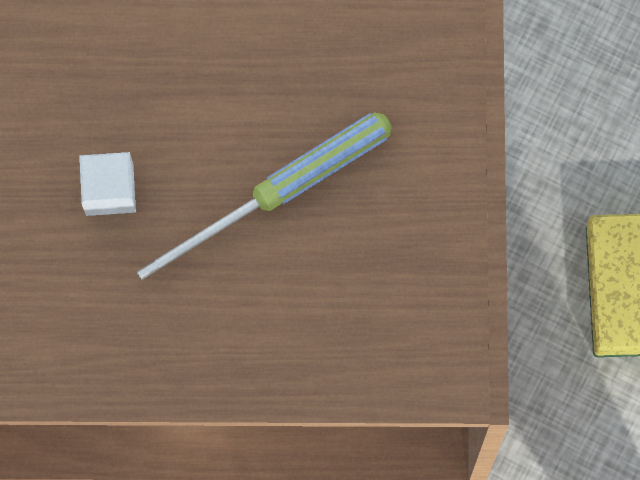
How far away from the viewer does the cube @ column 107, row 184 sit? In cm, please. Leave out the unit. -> 112.4
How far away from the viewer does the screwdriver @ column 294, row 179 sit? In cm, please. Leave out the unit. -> 113.4
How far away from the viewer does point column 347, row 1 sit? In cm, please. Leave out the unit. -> 117.0
